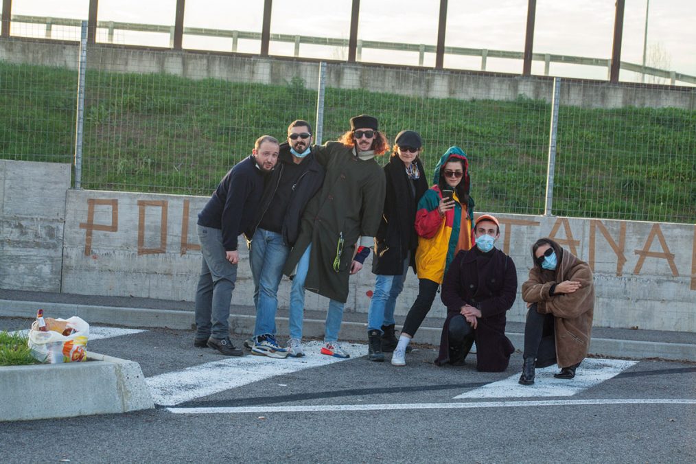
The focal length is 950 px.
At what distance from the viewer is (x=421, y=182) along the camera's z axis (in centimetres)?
863

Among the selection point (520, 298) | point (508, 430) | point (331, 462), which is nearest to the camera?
point (331, 462)

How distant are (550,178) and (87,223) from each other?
556 centimetres

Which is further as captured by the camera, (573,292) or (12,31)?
(12,31)

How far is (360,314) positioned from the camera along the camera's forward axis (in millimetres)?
11109

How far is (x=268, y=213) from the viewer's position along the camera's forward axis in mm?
8242

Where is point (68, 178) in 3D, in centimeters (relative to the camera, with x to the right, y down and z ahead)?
(-332, -63, 1127)

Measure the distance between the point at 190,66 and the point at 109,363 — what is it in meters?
9.00

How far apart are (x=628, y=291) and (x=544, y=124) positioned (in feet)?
7.59

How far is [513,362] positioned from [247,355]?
2555 mm

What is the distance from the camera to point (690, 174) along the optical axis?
39.4ft

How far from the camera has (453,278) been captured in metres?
8.30

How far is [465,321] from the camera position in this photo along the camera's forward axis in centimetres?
816

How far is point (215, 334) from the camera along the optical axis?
8258 millimetres

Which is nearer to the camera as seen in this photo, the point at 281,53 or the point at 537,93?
the point at 537,93

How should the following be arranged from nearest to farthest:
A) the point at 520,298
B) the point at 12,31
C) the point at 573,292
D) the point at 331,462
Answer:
the point at 331,462
the point at 573,292
the point at 520,298
the point at 12,31

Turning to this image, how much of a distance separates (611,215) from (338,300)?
4726 millimetres

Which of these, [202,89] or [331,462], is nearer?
[331,462]

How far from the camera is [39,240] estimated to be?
1123 centimetres

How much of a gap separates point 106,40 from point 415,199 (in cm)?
930

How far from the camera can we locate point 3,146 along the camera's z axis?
11.8m

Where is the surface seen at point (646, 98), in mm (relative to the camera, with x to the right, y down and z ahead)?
(4171, -1863, 13227)

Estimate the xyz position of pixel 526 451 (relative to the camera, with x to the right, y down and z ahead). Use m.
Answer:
(0.98, 1.21, 5.22)
